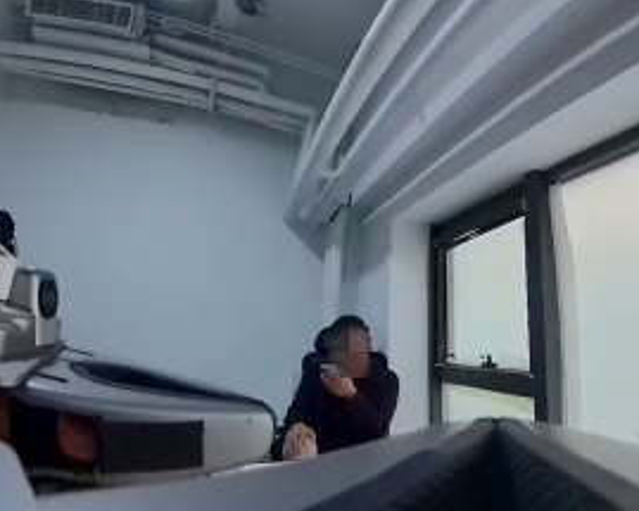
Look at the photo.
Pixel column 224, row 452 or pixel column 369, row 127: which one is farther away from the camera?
Pixel column 369, row 127.

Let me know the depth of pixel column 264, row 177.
3.16 meters.

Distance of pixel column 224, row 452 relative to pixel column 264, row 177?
3.12 meters.

